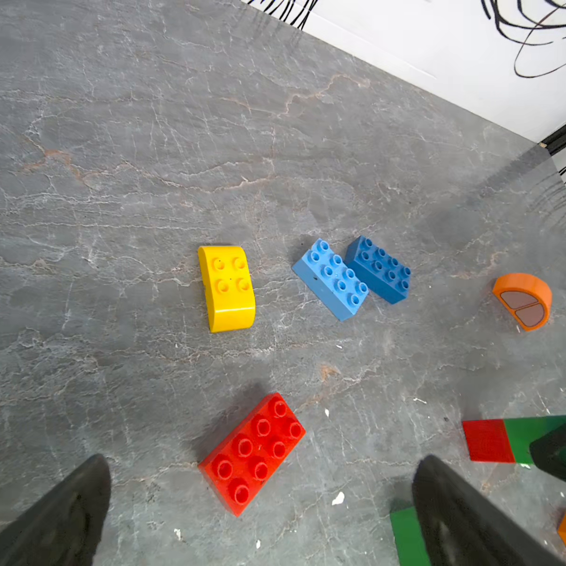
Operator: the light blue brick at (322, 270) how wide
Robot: 35 mm
